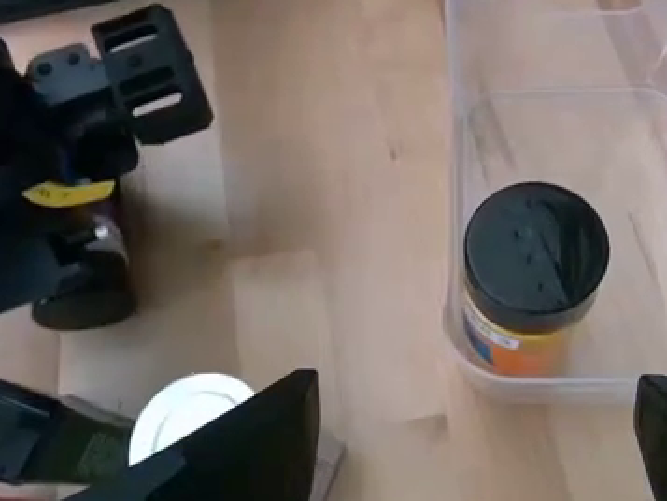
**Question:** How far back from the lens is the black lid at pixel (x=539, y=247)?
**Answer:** About 7.3 in.

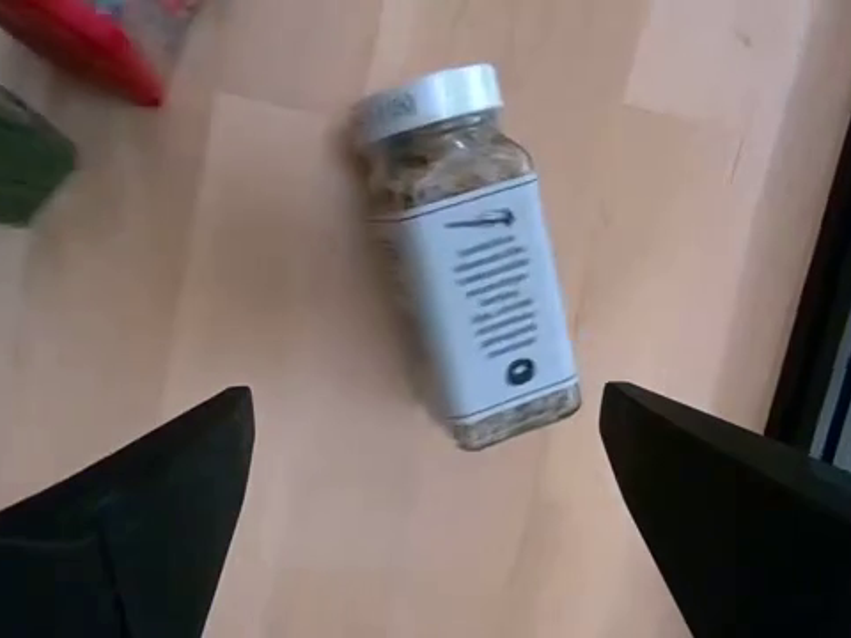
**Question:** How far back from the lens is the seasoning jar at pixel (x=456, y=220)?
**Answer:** About 6.2 in.

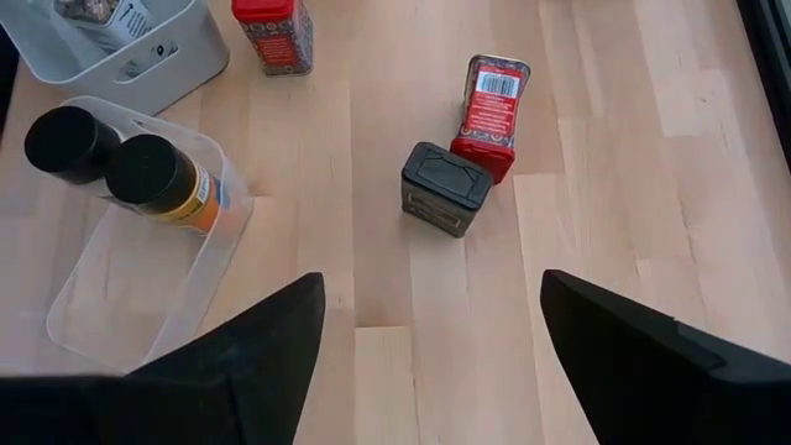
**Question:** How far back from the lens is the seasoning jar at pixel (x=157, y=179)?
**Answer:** About 9.4 in.

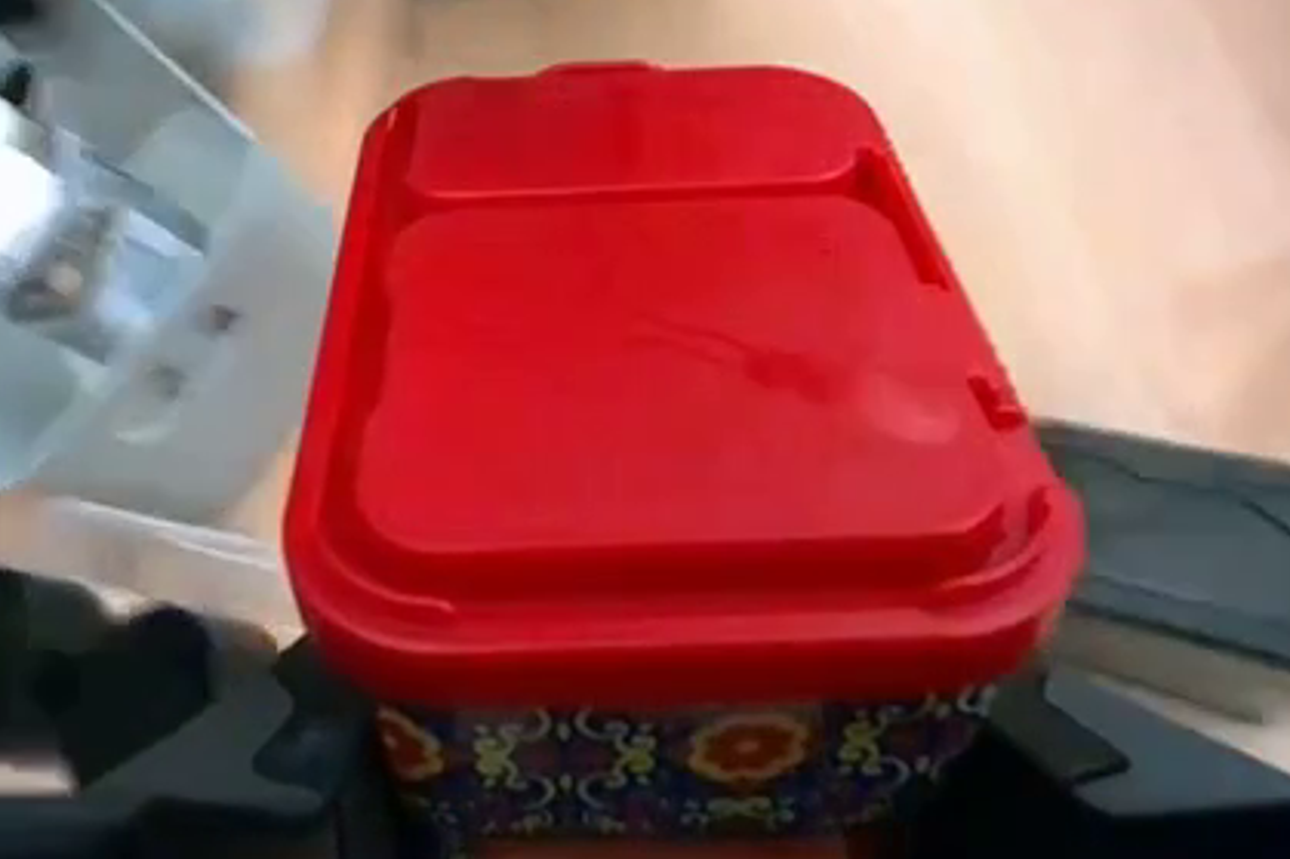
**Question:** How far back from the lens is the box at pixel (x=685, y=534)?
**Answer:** About 2.2 in.

